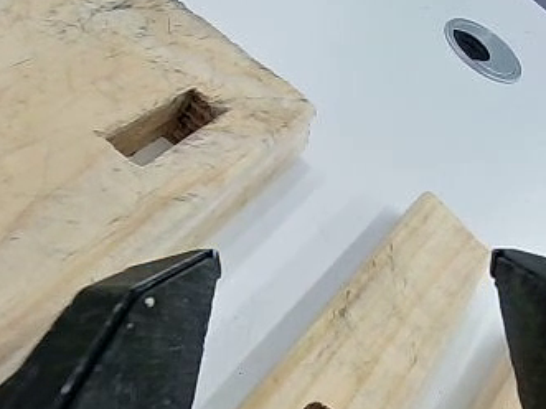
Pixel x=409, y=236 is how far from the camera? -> 6.4 inches
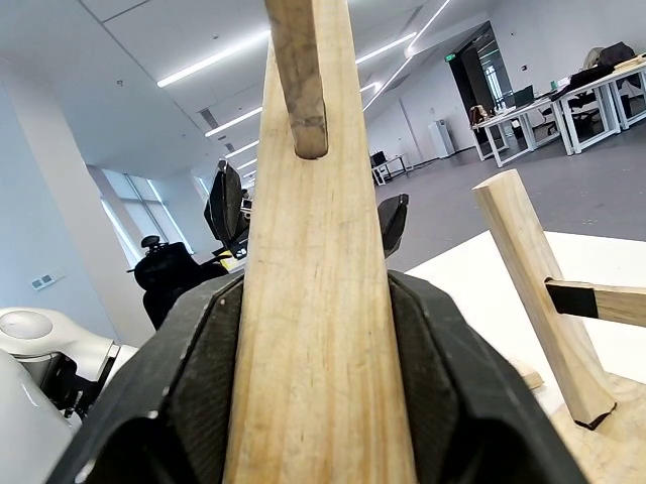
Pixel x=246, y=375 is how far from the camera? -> 2.9 inches
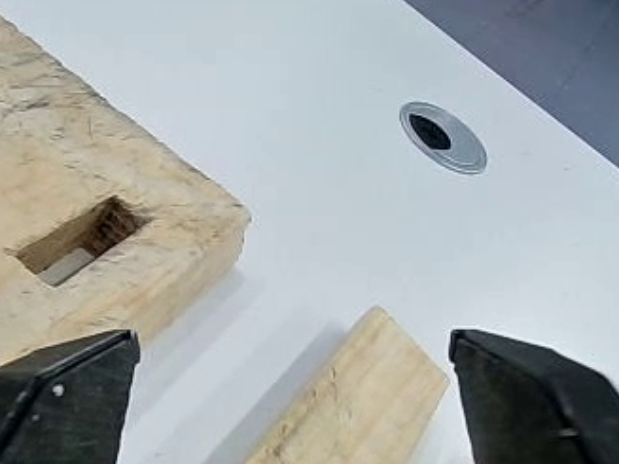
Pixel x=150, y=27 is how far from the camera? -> 10.9 inches
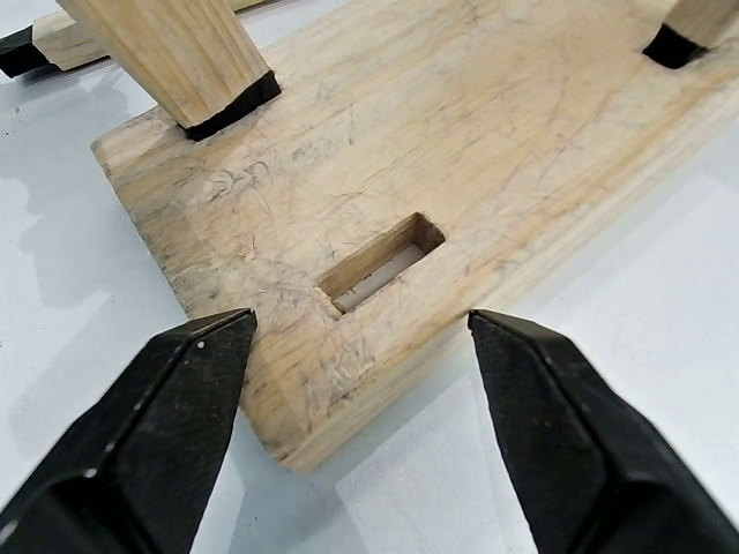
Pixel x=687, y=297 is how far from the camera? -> 4.9 inches
